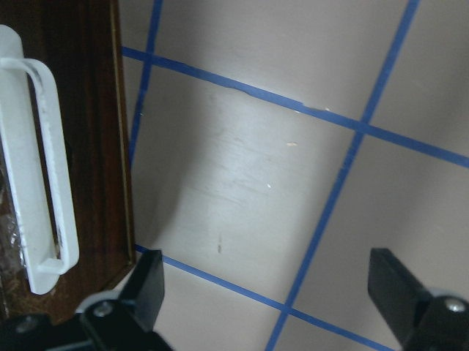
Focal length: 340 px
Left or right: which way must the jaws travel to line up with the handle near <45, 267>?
left

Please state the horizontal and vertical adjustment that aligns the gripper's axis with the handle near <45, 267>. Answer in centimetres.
left 16.9cm, down 5.8cm

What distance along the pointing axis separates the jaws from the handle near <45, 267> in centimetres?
around 9.9cm

